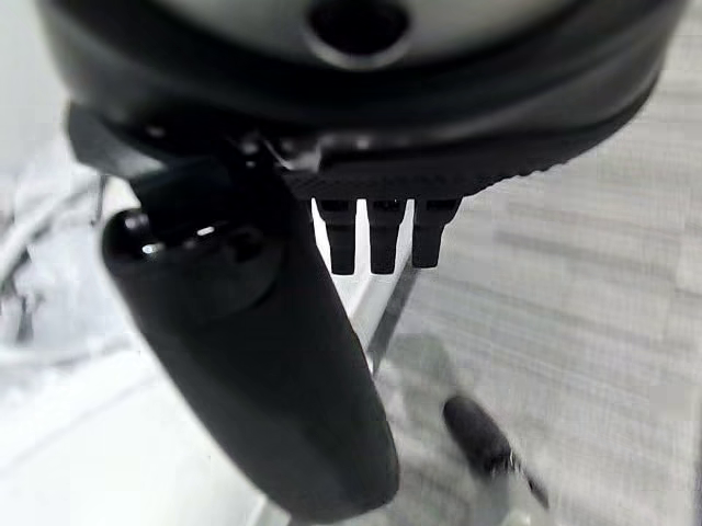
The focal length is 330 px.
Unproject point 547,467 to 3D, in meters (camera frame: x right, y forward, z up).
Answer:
(0.316, 0.528, -0.310)

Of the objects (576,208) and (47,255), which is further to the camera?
(576,208)

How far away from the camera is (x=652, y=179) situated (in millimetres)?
644

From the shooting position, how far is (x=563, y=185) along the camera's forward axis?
69.1cm

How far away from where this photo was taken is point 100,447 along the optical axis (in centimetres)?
27.3

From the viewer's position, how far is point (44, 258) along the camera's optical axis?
33.2cm

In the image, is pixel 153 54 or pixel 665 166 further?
pixel 665 166

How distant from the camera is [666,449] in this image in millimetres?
492

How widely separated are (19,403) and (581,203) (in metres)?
0.890

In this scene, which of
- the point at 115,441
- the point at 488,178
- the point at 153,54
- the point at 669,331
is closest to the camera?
the point at 153,54

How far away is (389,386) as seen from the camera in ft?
2.171

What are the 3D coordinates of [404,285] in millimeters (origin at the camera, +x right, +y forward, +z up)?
(120, 730, -27)

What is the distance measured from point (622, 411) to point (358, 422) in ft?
2.156

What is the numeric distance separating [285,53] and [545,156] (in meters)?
0.050

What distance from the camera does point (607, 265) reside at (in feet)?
2.011

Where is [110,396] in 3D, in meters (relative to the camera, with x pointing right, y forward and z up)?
(-0.204, 0.282, -0.105)

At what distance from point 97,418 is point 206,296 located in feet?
1.068

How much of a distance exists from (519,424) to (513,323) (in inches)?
6.89

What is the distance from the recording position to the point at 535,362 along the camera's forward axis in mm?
589

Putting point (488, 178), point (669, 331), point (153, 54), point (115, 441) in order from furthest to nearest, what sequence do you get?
point (669, 331), point (115, 441), point (488, 178), point (153, 54)

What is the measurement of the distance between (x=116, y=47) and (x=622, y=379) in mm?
720

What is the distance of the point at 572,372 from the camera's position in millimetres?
568

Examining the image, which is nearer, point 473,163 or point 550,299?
point 473,163
